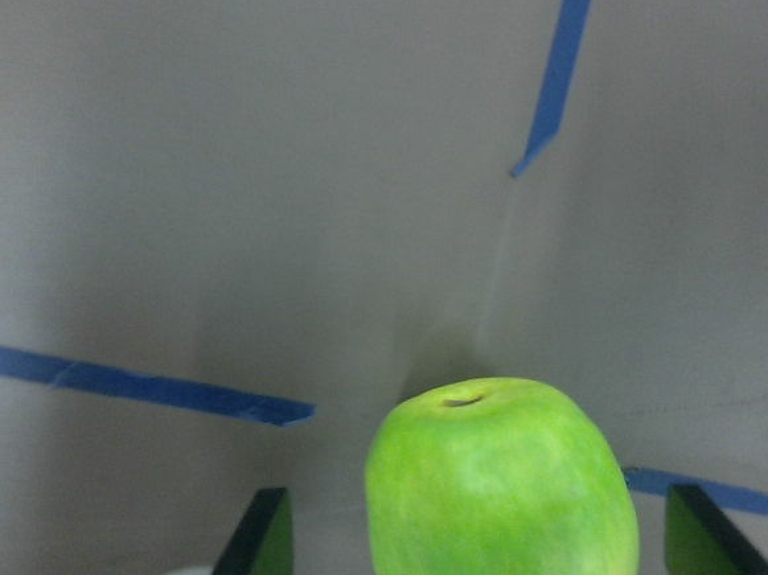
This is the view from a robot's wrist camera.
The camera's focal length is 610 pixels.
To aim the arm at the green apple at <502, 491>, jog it 7 millimetres right and 3 millimetres up.
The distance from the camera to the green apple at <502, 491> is 159 millimetres.
